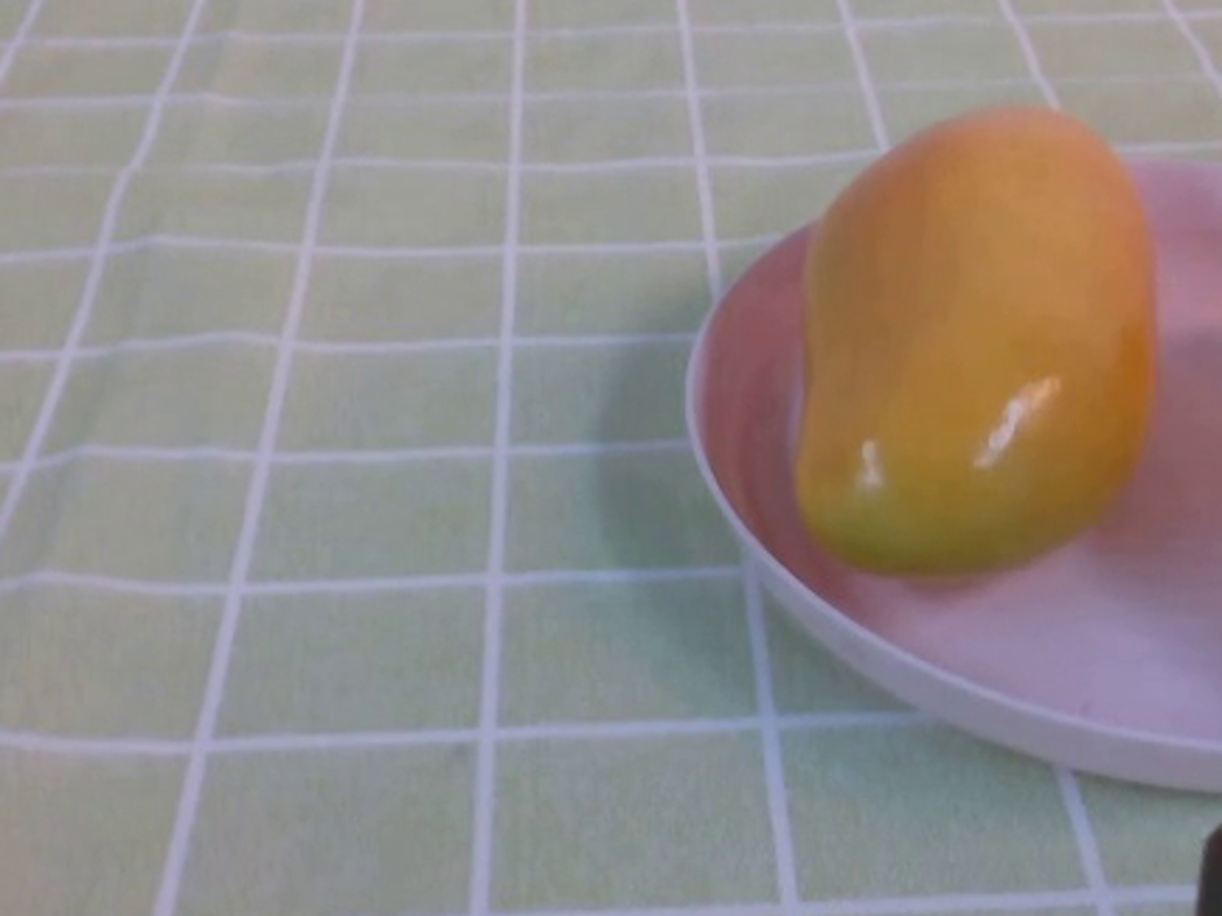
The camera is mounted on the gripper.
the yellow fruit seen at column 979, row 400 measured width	6.0cm
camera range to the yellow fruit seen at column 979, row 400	27.3cm
